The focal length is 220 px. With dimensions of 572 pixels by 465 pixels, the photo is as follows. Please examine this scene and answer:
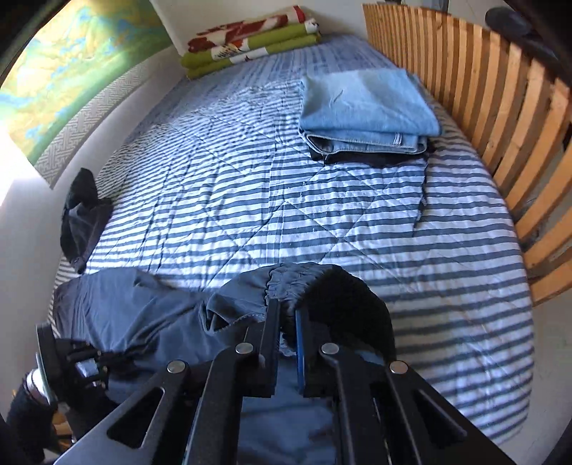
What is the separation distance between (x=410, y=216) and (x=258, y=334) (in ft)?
0.893

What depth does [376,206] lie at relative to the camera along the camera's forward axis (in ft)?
0.965

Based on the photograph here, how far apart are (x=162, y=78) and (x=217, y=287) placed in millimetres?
1676

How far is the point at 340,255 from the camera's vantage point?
0.277 m

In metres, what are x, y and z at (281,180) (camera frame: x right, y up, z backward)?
(-0.009, 0.113, -0.358)

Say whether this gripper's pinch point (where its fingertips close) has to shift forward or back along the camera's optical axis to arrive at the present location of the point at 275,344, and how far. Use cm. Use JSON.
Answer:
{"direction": "back", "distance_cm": 4.6}

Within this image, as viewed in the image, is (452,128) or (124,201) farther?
(124,201)

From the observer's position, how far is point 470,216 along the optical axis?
0.241m

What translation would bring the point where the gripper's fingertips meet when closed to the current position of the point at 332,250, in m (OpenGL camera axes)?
(0.059, 0.033, -0.155)

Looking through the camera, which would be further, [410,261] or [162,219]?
[162,219]

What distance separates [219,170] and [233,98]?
0.390m

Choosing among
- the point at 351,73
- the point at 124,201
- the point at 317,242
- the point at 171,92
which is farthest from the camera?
the point at 171,92

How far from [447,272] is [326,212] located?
188 millimetres

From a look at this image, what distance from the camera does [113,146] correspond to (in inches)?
32.08

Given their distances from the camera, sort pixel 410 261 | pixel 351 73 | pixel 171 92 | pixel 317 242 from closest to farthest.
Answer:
pixel 410 261 < pixel 317 242 < pixel 351 73 < pixel 171 92

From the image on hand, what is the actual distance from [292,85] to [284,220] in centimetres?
51.0

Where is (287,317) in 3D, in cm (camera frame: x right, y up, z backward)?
(0.1, -3.7, -11.4)

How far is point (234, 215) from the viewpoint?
355 mm

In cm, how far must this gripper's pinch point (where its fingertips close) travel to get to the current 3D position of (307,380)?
6.5

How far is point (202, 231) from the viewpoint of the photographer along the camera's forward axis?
1.180 feet

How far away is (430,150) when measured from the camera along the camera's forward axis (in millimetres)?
304

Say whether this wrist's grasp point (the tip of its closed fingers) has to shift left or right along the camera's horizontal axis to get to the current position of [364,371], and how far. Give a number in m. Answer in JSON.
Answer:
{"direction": "right", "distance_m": 0.025}

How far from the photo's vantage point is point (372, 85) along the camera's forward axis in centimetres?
30.6

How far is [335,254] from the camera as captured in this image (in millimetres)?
280

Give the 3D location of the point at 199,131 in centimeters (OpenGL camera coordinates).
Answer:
(-25.3, 34.2, -54.5)

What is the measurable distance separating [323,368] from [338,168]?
1.077ft

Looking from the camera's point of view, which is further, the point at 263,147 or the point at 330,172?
the point at 263,147
